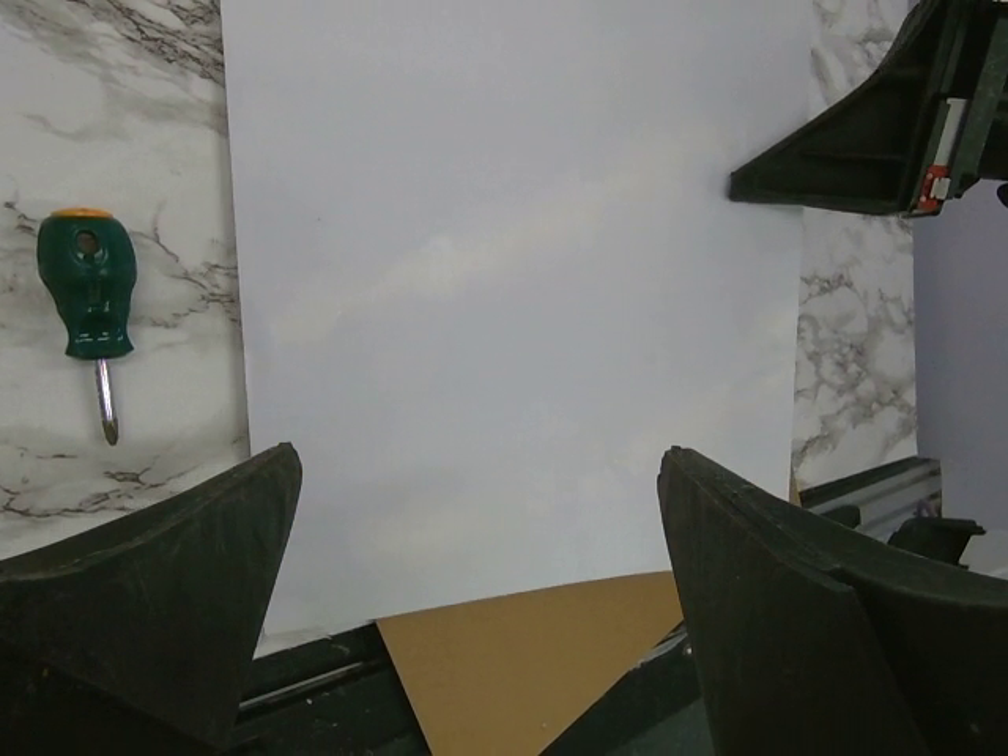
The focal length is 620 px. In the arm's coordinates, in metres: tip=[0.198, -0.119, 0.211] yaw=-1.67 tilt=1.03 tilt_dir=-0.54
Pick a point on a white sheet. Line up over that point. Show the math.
White sheet: at (509, 295)
Going straight down, the gripper lands at: (274, 429)
Offset right in the picture ≈ 0.109 m
Offset up in the picture ≈ 0.069 m
Picture right, in the arm's axes = (cos(yaw), sin(yaw)) = (cos(-1.67), sin(-1.67)) = (-0.099, -0.995)
Picture up, in the arm's axes = (-sin(yaw), cos(yaw)) = (0.995, -0.099)
Move = offset right * picture right + offset up * picture up = 0.109 * (-0.099, -0.995) + 0.069 * (0.995, -0.099) = (0.058, -0.115) m
Goal = tip + move = (0.198, -0.119) + (0.058, -0.115) = (0.256, -0.234) m
Distance to move = sqrt(0.058^2 + (-0.115)^2) = 0.129 m
Lined up already (within 0.02 m)? 0.129 >= 0.02, so no
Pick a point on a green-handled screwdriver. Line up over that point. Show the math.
Green-handled screwdriver: at (85, 248)
Going straight down, the gripper lands at: (274, 429)
Offset right in the picture ≈ -0.079 m
Offset up in the picture ≈ 0.076 m
Picture right, in the arm's axes = (cos(yaw), sin(yaw)) = (cos(-1.67), sin(-1.67)) = (-0.099, -0.995)
Picture up, in the arm's axes = (-sin(yaw), cos(yaw)) = (0.995, -0.099)
Move = offset right * picture right + offset up * picture up = -0.079 * (-0.099, -0.995) + 0.076 * (0.995, -0.099) = (0.083, 0.071) m
Goal = tip + move = (0.198, -0.119) + (0.083, 0.071) = (0.281, -0.048) m
Distance to move = sqrt(0.083^2 + 0.071^2) = 0.109 m
Lined up already (within 0.02 m)? 0.109 >= 0.02, so no
